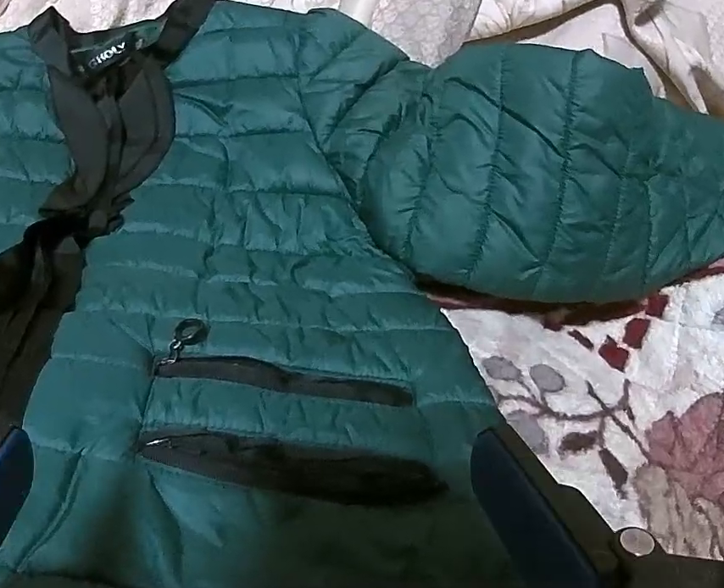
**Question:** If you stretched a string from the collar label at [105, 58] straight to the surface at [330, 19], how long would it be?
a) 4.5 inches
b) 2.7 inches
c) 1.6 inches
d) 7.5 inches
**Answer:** d)

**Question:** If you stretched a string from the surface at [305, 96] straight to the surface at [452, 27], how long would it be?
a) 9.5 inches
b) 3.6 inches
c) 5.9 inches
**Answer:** c)

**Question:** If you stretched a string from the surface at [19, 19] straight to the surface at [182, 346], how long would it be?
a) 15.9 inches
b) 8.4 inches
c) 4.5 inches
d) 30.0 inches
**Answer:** a)

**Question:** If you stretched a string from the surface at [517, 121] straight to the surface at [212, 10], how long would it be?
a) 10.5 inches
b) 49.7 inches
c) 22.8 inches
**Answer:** a)

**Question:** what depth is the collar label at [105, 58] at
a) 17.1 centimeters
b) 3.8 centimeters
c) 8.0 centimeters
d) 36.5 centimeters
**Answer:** d)

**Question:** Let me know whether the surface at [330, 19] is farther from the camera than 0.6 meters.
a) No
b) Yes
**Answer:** a)

